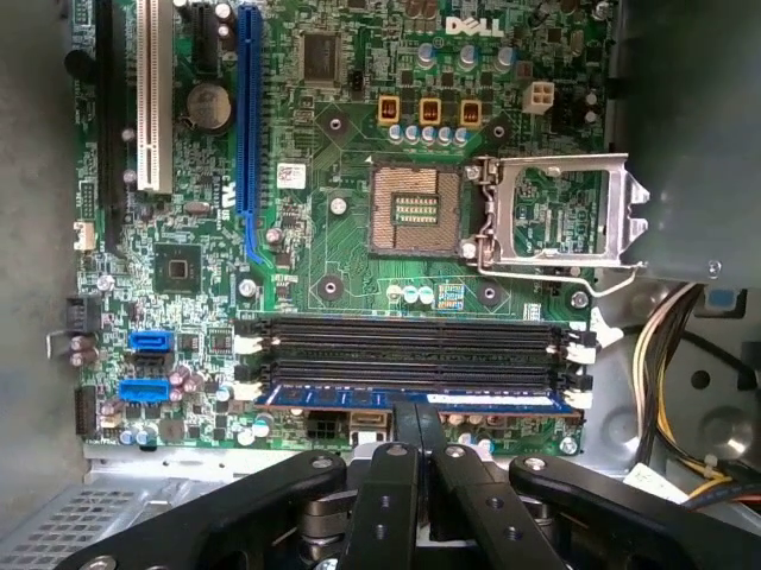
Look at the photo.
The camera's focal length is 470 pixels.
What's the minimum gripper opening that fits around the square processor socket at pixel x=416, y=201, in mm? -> Around 40 mm.
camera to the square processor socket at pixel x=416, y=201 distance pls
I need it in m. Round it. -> Around 0.22 m.
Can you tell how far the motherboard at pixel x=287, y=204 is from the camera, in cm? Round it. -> Around 22 cm.
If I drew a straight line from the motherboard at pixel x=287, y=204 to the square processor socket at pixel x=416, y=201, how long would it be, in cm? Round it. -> Around 6 cm.
